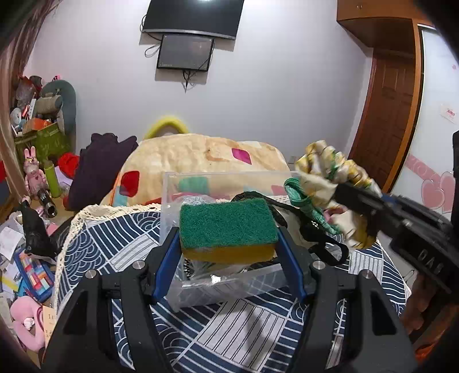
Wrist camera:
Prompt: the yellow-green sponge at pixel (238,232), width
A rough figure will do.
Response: approx. 4 cm

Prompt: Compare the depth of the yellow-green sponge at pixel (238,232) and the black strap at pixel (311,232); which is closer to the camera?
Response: the yellow-green sponge

